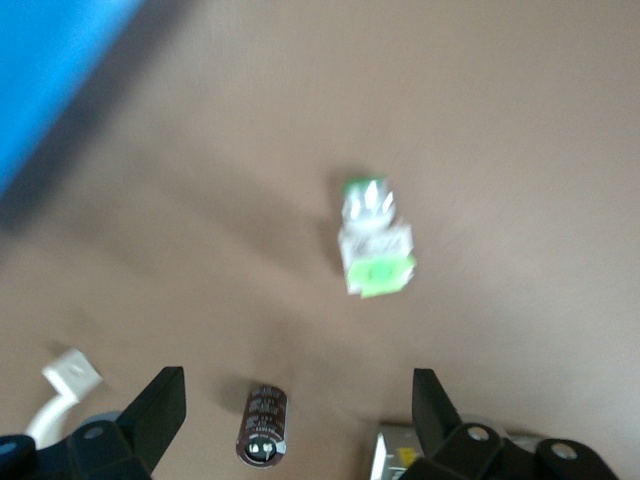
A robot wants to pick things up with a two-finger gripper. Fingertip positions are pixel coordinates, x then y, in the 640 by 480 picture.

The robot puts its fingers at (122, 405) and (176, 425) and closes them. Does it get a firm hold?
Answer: No

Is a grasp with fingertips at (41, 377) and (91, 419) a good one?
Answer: Yes

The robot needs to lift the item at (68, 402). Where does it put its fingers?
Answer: [[39, 387], [97, 406]]

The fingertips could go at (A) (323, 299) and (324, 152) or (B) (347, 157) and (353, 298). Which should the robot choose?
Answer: B

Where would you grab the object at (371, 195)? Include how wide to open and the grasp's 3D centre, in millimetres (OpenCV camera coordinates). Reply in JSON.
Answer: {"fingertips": [[319, 233], [418, 227]], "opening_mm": 59, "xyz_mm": [27, -8, 230]}

